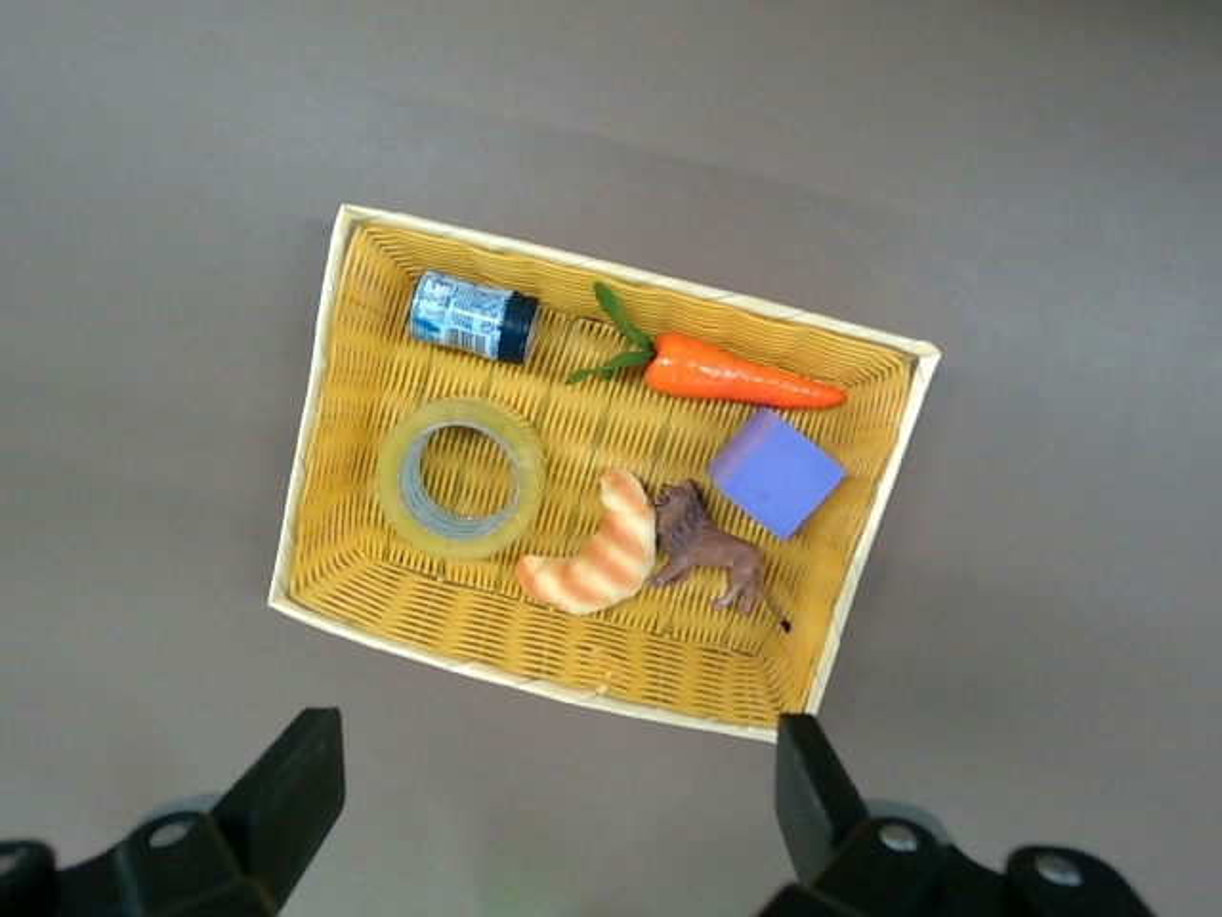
**Question:** How wide do my fingers need to spread to hold the tape located at (451, 535) (cm)?
**Answer:** 11.4 cm

